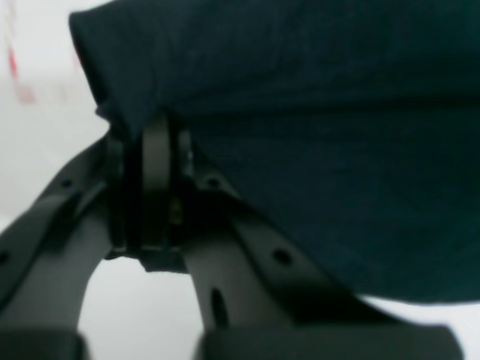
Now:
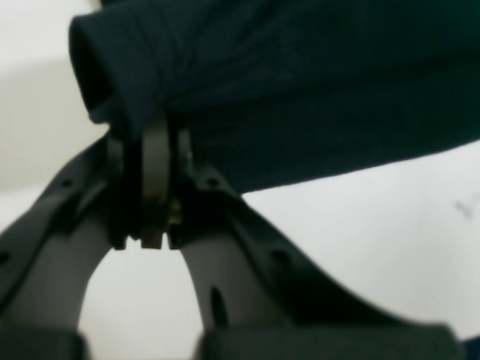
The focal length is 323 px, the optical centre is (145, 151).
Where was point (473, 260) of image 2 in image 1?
out of view
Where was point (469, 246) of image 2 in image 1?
out of view
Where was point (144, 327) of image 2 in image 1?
out of view
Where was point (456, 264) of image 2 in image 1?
out of view
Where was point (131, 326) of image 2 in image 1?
out of view
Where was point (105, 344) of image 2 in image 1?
out of view
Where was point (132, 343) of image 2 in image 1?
out of view
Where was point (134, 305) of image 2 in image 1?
out of view
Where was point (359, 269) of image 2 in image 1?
out of view
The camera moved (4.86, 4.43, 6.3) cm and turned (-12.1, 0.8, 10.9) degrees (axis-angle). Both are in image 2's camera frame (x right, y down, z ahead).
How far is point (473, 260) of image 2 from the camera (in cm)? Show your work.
In image 1: out of view, so can't triangulate
Estimated depth ≈ 20.2 cm
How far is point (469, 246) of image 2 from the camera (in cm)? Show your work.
In image 1: out of view, so can't triangulate
Estimated depth ≈ 20.2 cm
